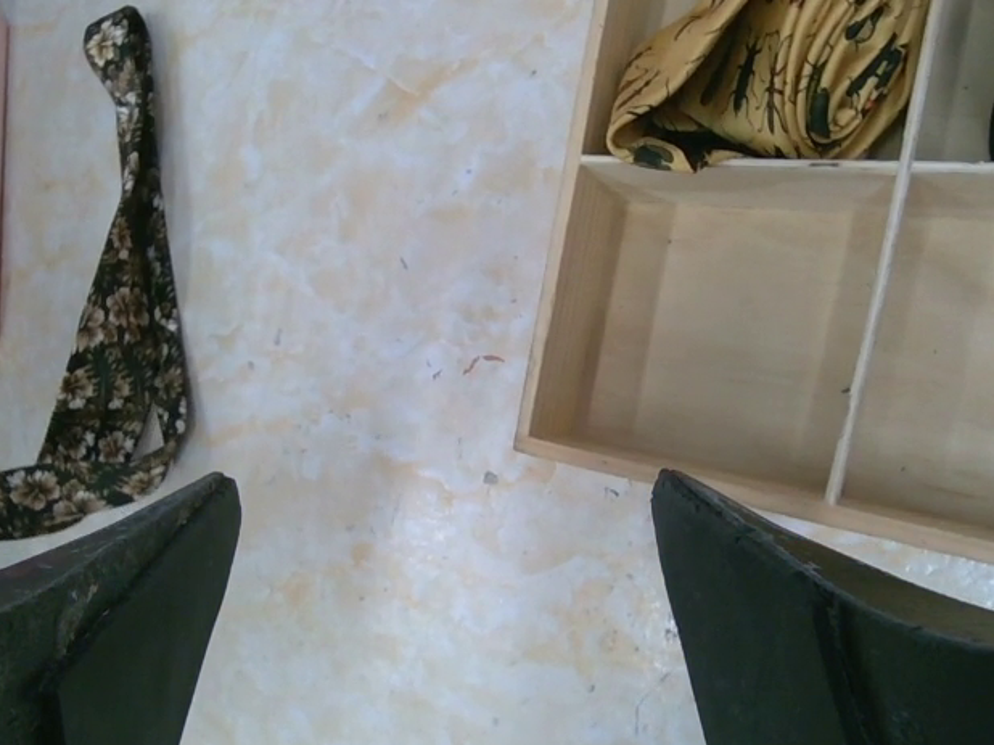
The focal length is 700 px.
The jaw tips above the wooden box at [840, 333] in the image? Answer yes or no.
No.
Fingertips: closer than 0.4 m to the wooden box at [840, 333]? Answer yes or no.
Yes.
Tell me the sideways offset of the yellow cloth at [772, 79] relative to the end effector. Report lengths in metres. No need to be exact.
Right: 0.10 m.
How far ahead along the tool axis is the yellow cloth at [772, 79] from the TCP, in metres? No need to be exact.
0.14 m.
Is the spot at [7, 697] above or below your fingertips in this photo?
Below.
